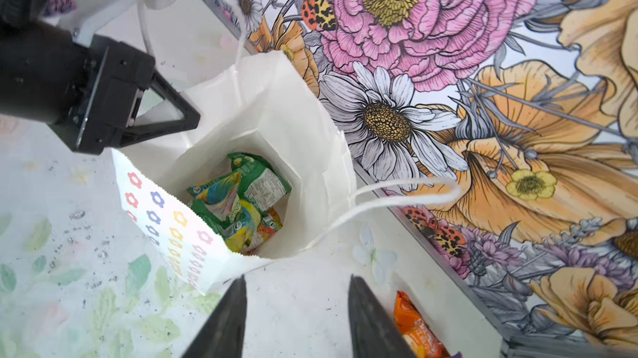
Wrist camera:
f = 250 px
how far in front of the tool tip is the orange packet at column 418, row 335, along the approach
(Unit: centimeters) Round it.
roughly 17 cm
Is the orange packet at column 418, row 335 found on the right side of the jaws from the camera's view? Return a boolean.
true
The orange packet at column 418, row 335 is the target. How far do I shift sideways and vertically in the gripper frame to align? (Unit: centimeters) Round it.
20 cm right and 34 cm down
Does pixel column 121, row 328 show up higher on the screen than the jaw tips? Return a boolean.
false
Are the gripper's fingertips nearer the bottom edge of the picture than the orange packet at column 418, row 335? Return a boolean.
false
